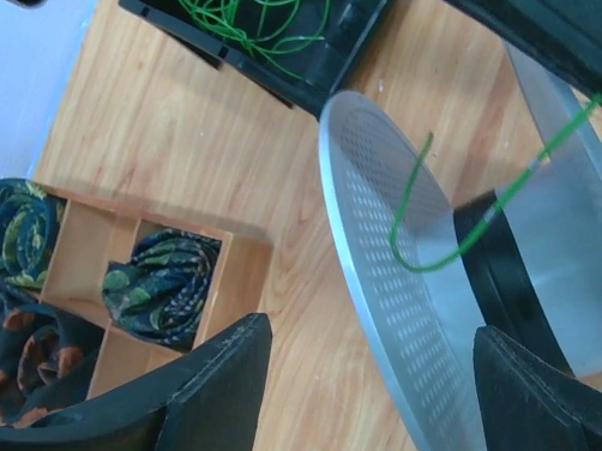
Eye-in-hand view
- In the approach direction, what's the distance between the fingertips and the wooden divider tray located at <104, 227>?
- 9.0 inches.
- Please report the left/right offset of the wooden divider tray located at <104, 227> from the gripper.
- 9.3 inches left.
